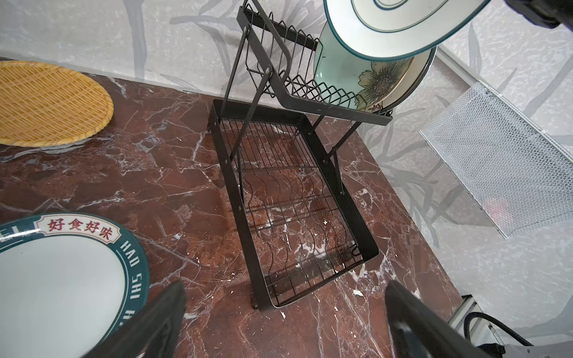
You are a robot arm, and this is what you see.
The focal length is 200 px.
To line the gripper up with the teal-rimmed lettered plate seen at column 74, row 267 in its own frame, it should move 27 centimetres left and 12 centimetres down.
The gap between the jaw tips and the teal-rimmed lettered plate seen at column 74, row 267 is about 32 centimetres.
